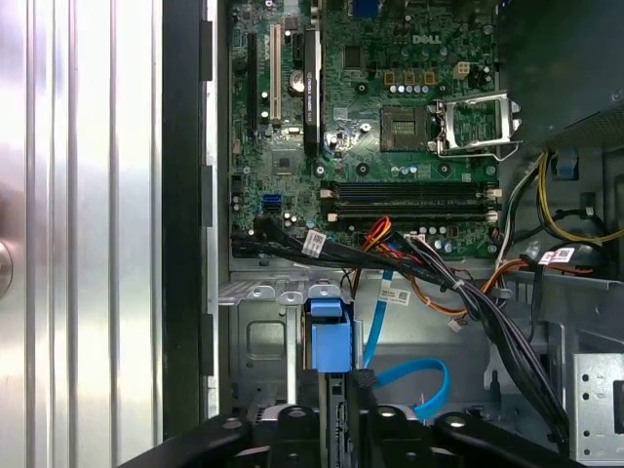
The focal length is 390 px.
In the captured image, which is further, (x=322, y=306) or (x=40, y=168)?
(x=40, y=168)

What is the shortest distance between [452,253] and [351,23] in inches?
9.13

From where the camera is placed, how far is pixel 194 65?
19.4cm

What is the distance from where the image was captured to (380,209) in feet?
1.118

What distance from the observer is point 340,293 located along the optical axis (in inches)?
8.32

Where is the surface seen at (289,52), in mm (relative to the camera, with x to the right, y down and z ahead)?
(-19, -169, 351)

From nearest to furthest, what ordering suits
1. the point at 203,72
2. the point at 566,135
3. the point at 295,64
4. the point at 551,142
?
the point at 203,72 → the point at 566,135 → the point at 551,142 → the point at 295,64

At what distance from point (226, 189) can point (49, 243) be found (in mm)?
182

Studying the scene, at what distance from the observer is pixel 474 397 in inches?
14.47

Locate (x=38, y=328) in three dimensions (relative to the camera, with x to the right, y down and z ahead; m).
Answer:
(-0.258, 0.086, 0.365)

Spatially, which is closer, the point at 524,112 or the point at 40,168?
the point at 524,112

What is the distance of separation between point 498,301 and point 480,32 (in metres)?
0.248

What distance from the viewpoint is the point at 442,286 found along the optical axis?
300mm

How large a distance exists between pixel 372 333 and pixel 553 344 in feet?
0.454

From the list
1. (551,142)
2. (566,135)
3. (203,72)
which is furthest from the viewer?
(551,142)

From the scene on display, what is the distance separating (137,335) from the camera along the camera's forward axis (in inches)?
14.46

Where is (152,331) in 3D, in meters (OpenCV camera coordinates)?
(-0.150, 0.089, 0.368)

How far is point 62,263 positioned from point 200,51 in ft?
0.900

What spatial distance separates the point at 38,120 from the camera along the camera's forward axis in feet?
1.204

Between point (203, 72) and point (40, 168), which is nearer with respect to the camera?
point (203, 72)

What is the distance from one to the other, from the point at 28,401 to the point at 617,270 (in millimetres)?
560

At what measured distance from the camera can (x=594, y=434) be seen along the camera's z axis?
207 millimetres

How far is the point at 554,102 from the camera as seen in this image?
28.5 centimetres
